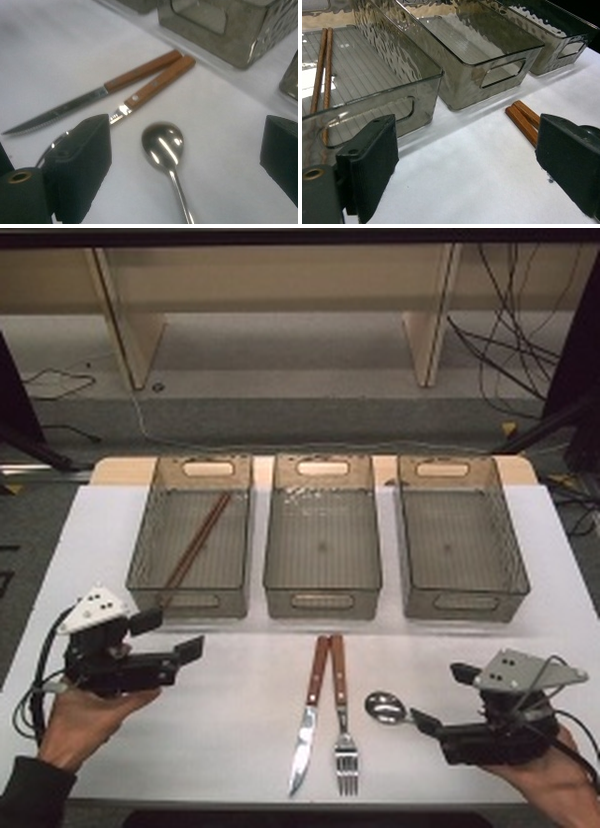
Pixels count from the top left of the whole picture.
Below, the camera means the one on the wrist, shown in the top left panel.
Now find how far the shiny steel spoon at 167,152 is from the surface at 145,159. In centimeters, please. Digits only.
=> 2.0
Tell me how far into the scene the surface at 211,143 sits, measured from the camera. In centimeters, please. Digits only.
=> 19.4
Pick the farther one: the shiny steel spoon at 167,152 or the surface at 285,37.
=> surface at 285,37
